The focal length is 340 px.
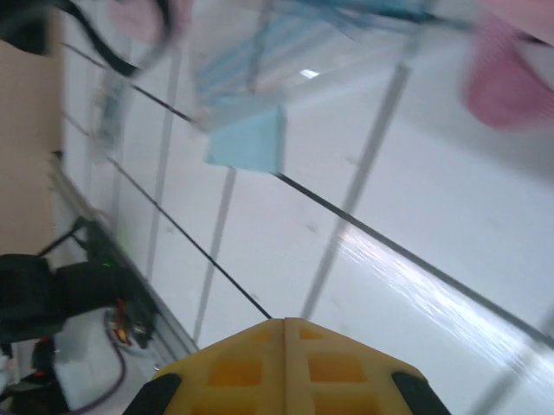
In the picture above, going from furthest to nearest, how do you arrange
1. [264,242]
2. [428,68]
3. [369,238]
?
[264,242] > [369,238] > [428,68]

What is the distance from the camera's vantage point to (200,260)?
303mm

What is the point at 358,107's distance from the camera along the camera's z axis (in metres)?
0.175

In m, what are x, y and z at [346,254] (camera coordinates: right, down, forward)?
(0.039, 0.025, 0.193)

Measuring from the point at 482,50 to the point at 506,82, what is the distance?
0.016 meters

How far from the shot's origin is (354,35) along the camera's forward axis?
0.171 m

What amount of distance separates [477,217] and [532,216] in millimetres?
19

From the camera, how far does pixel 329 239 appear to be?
0.656 ft

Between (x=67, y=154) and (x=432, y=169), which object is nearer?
(x=432, y=169)

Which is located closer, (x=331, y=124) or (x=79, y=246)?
(x=331, y=124)

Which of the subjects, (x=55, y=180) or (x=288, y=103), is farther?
(x=55, y=180)

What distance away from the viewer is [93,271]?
1.341ft

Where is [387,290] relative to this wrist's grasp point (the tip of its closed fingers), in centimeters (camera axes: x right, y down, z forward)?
(5.6, 0.7, 8.5)

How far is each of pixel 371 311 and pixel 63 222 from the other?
0.606m

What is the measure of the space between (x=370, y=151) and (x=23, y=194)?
66.7 centimetres

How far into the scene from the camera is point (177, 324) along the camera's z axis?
13.75 inches

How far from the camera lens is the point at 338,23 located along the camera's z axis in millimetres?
177

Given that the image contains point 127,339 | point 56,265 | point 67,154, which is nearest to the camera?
point 127,339

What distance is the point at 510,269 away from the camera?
0.137m

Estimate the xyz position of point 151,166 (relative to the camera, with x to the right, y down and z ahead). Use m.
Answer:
(-0.125, -0.045, 0.343)

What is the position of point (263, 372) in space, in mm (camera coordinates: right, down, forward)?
(-2, 31, 65)

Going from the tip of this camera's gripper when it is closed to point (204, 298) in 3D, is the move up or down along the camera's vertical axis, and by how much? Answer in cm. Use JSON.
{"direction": "down", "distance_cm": 4.4}

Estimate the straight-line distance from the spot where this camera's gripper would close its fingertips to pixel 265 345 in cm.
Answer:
2.0

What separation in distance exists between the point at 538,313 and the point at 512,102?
0.083m

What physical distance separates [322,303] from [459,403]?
0.084 metres

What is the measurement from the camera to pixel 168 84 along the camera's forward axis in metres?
0.299

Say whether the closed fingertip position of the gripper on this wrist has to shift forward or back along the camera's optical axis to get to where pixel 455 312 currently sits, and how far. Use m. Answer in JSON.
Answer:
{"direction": "forward", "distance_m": 0.062}
